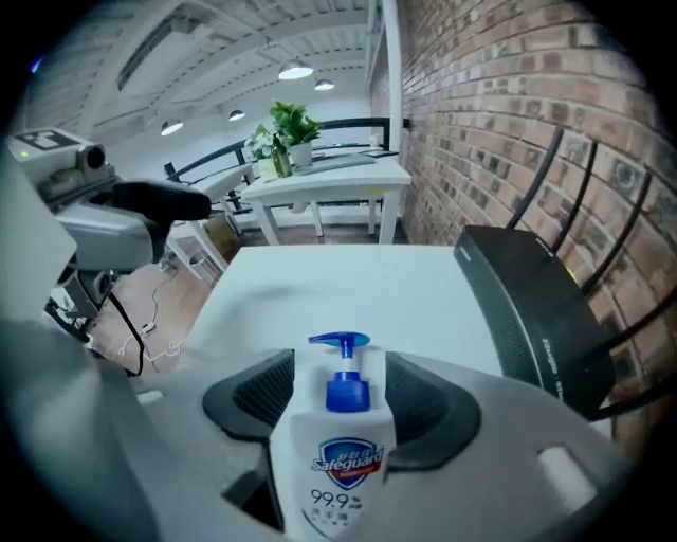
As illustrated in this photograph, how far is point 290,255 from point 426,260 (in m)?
0.202

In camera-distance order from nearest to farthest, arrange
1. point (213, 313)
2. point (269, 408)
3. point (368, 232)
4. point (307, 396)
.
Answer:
1. point (269, 408)
2. point (307, 396)
3. point (213, 313)
4. point (368, 232)

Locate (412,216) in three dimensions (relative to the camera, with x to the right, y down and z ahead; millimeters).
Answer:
(549, -430, 1141)

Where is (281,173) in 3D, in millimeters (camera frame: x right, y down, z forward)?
(-216, -364, 515)

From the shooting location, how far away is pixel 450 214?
0.599 m

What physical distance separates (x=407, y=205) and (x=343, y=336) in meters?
1.380

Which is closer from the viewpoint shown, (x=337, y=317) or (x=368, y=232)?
(x=337, y=317)

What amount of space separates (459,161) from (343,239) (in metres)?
1.101

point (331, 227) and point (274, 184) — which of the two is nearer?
point (274, 184)

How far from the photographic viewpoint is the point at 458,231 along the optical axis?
0.546 metres

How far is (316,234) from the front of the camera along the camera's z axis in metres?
1.518

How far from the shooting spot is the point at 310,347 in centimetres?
14.9

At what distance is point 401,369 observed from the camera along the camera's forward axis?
0.244 feet

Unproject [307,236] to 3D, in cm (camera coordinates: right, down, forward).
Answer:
(-32.7, -34.6, 152.1)

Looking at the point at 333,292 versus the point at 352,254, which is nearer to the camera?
the point at 333,292

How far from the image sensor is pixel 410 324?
0.152 meters

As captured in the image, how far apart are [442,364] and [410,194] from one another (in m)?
1.339

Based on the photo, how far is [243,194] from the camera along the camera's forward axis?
489 mm

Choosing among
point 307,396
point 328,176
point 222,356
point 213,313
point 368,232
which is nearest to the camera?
point 307,396

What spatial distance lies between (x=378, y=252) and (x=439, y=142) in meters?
0.804

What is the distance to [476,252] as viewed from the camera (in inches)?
5.90

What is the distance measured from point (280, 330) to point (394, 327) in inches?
4.75

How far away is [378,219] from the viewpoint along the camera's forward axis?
142.8 cm
